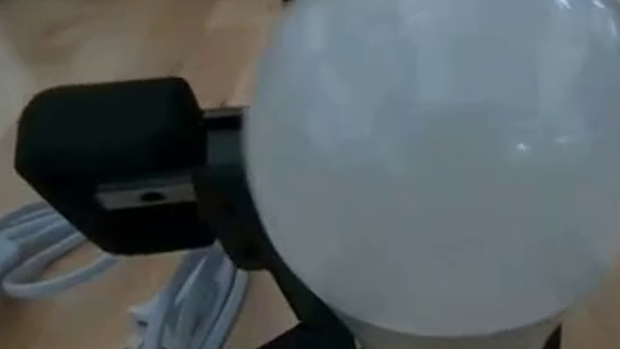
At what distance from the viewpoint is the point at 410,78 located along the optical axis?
7.1 centimetres

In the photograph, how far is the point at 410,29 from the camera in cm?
7.3

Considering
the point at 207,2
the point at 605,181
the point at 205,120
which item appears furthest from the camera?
the point at 207,2

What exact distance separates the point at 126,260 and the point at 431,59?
0.783ft

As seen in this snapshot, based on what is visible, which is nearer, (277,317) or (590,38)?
(590,38)

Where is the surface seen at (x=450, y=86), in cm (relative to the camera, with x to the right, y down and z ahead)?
(1.6, -1.0, 7.1)

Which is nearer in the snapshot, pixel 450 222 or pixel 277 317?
pixel 450 222

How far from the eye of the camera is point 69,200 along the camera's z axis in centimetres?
16.7

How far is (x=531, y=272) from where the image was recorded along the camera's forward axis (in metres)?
0.07

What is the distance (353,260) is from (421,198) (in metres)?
0.01

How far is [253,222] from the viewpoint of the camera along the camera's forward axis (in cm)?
15.9

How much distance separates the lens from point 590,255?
0.241 feet

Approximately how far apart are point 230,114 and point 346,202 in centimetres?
8.5

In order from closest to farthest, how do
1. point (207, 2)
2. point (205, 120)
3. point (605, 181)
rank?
point (605, 181) < point (205, 120) < point (207, 2)

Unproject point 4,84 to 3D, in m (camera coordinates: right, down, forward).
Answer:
(-0.196, -0.057, 0.452)

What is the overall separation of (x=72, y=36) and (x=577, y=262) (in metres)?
0.49

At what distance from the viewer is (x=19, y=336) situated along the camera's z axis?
258 mm

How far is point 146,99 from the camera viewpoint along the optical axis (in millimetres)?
158

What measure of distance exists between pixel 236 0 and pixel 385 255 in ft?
1.59

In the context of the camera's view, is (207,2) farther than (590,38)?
Yes

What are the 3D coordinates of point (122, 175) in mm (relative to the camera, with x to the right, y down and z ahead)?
(-44, 1, 160)

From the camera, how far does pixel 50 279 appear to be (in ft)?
0.87

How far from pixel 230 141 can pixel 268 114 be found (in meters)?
0.08
